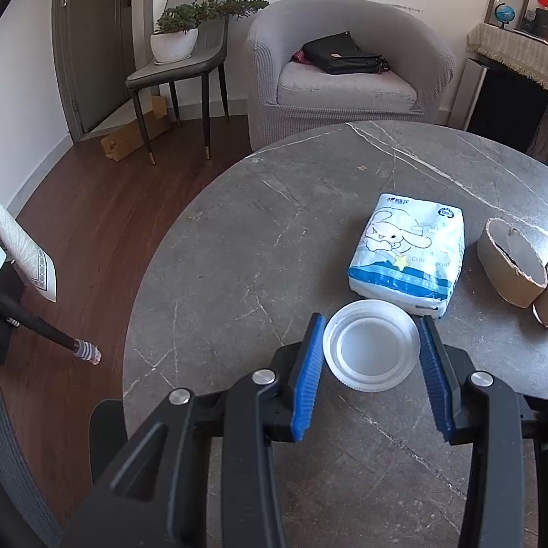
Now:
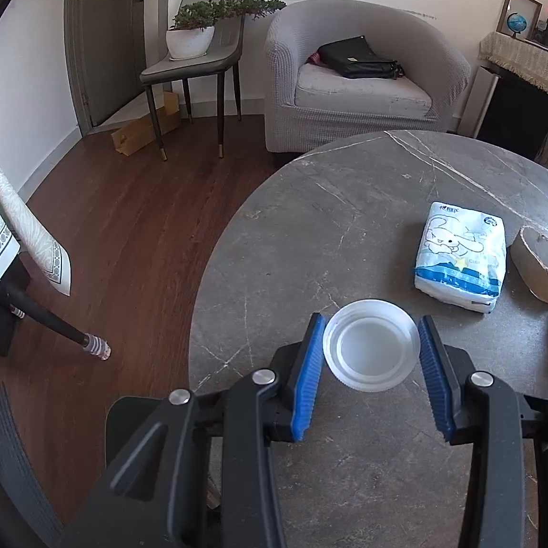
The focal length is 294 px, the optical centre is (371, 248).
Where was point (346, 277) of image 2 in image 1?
[277, 279]
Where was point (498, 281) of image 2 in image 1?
[447, 282]
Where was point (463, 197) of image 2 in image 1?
[425, 187]
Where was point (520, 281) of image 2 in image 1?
[485, 281]
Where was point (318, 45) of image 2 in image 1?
[302, 43]
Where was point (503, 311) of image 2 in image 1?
[460, 315]
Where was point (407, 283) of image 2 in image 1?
[346, 285]
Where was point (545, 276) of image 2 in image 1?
[514, 276]
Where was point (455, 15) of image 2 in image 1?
[441, 8]
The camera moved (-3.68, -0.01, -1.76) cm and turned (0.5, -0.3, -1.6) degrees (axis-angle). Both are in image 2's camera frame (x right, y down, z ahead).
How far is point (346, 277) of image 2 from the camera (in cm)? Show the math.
In image 1: (277, 279)
Lens distortion: small
Without the rotation = (277, 279) rotated by (-0.5, 0.3, 1.6) degrees = (278, 279)
Disparity in x = 278 - 346 = -68 px
Pixels from centre = 278 - 371 = -93 px
Depth = (focal length · move right - pixels from centre · move ahead) / disparity = (294 · (-3.68) - (-93) · (-1.76)) / (-68) = (-1081.92 - 163.68) / (-68) = -1245.6 / (-68) = 18.3 cm
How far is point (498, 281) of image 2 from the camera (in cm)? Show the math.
In image 1: (447, 282)
Lens distortion: too large to triangulate
Depth ≈ 16.4 cm
